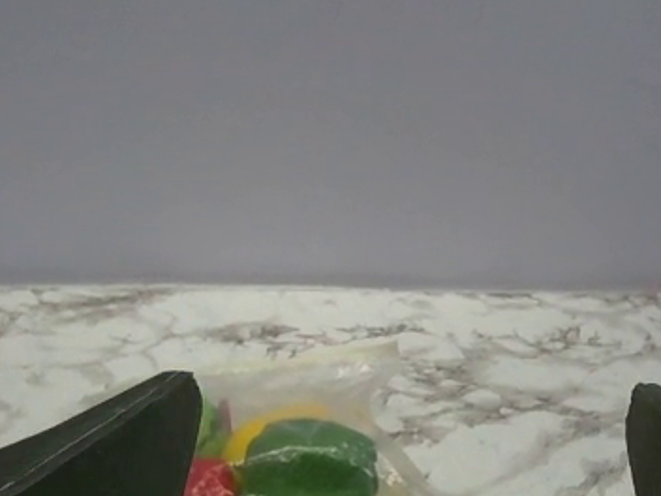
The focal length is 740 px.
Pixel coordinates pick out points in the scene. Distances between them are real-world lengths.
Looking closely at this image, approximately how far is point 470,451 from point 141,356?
12.64 inches

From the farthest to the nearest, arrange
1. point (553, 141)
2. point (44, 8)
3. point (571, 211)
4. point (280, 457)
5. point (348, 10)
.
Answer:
point (571, 211) > point (553, 141) > point (348, 10) > point (44, 8) > point (280, 457)

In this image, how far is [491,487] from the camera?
0.631 metres

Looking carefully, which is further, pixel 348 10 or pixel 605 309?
pixel 605 309

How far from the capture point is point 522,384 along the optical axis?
2.514 ft

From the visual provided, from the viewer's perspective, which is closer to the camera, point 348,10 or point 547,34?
point 348,10

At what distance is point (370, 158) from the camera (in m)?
0.800

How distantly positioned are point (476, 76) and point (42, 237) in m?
0.465

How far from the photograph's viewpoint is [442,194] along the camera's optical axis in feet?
2.772

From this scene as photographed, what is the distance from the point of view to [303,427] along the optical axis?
51.3 cm

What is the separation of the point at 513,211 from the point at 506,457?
0.328m

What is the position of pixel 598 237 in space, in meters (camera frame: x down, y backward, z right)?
(-0.015, -0.937, 0.353)

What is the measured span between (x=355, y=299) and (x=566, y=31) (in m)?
0.373

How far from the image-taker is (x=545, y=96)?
0.804m

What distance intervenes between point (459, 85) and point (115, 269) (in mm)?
407

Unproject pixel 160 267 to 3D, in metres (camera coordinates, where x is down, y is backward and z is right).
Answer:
(0.023, -0.817, -0.178)

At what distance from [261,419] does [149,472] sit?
42.6 cm

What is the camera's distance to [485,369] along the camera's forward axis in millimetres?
779

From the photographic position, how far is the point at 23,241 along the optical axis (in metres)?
0.767

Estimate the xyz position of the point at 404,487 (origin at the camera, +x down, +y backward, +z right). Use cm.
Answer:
(20.6, -61.7, 6.4)

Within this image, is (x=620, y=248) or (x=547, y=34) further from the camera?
(x=620, y=248)

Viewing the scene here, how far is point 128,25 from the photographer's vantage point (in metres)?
0.678

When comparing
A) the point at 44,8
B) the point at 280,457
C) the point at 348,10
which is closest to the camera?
the point at 280,457
